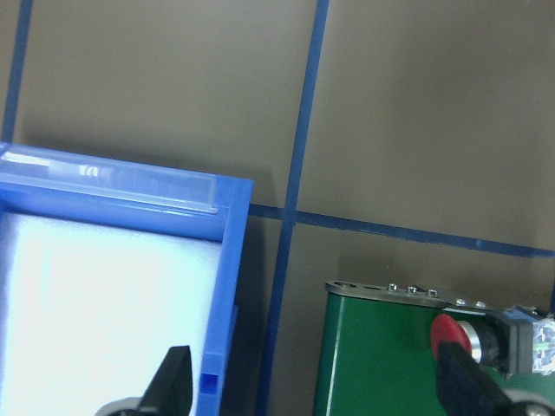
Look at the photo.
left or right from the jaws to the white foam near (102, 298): Left.
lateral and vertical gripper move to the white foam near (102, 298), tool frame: 148 millimeters to the left, 27 millimeters down.
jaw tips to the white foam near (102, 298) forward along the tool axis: 142 millimeters.
